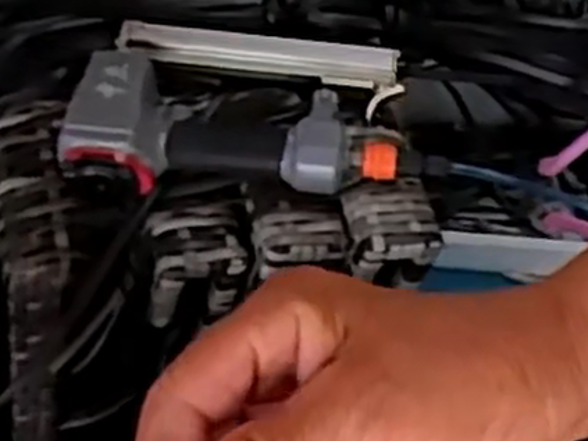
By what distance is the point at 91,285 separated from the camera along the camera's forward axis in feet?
2.586

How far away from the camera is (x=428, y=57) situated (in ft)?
2.954

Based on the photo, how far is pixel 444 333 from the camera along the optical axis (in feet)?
0.877

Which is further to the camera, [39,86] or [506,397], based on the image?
[39,86]

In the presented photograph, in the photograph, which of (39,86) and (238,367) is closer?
(238,367)

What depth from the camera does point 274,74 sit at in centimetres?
81.5

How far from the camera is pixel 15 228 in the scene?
77.7 centimetres

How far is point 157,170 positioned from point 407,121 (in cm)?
35.4

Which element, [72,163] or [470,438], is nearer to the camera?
[470,438]

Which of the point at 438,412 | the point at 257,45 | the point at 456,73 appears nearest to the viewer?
the point at 438,412

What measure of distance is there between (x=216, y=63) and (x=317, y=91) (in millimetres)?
83

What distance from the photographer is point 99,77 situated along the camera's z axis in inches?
30.18

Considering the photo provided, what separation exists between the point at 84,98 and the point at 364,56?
0.219 metres

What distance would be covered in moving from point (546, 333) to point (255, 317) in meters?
0.079

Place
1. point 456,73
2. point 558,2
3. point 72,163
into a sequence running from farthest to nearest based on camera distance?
point 558,2
point 456,73
point 72,163

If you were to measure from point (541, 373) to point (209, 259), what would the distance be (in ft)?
1.708

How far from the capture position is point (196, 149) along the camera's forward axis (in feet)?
2.536

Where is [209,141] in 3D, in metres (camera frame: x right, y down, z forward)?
(-0.062, -0.059, 0.779)

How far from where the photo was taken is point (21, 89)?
836 mm

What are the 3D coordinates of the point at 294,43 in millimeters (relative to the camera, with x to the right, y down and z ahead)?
(1, -140, 820)

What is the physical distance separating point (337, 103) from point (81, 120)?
191 millimetres

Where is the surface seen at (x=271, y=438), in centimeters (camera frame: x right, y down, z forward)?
(-0.5, 5.4, 25.4)

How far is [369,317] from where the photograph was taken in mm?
267
